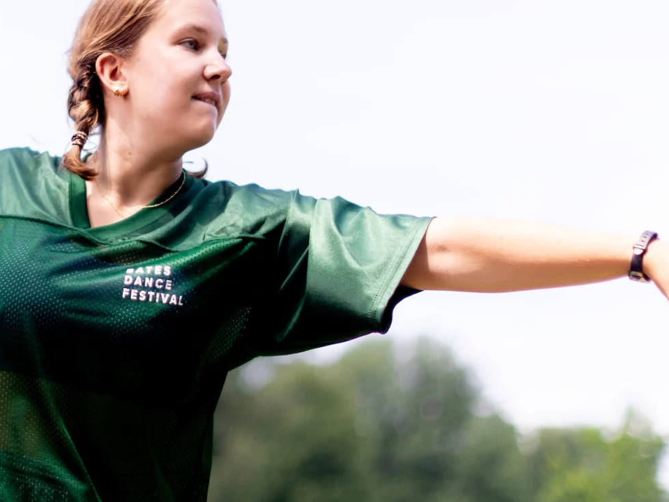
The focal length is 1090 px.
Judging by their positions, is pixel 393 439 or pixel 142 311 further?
pixel 393 439

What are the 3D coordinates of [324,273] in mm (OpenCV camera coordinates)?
(-18, 41, 2023)

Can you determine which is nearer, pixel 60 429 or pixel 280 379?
pixel 60 429

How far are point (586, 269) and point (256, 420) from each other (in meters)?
25.7

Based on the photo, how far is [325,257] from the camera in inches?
80.1

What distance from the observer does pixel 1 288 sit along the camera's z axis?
193 cm

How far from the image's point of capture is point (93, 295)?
1930 millimetres

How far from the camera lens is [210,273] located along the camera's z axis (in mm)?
1996

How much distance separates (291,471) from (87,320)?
24.7 m

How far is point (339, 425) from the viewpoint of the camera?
26429mm

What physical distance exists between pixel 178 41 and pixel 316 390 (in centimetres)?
2511

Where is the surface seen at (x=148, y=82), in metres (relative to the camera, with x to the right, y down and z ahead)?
(-0.36, -0.32, 2.07)

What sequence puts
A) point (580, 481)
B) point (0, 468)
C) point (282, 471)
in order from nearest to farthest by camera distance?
point (0, 468), point (580, 481), point (282, 471)

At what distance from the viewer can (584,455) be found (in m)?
7.36

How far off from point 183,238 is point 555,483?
5.31 meters

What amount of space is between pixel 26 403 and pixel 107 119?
63cm

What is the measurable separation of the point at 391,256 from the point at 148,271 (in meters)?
0.44

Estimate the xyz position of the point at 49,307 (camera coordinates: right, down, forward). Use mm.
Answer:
(-508, 101, 1911)

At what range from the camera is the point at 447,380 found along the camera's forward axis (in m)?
24.6

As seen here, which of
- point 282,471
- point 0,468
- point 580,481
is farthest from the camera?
point 282,471

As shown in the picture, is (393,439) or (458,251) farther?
(393,439)

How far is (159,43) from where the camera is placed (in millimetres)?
2077

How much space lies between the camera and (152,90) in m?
2.06
